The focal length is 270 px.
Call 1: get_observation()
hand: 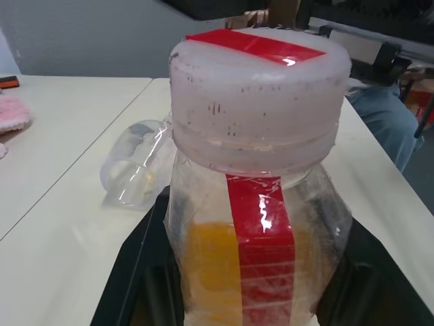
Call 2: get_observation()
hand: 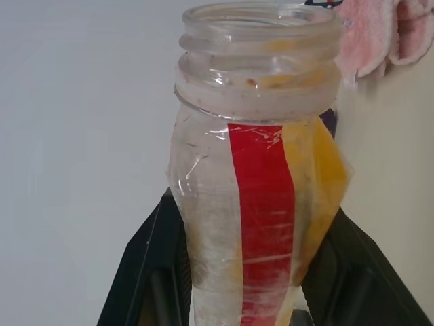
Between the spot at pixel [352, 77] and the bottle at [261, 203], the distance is 35.9 centimeters.
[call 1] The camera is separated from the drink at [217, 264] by 5.8 centimeters.
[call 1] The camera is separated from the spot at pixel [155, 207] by 7.4 centimeters.
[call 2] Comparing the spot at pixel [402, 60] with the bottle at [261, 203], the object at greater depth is the spot at pixel [402, 60].
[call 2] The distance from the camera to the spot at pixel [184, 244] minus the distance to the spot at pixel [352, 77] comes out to -28.3 centimeters.
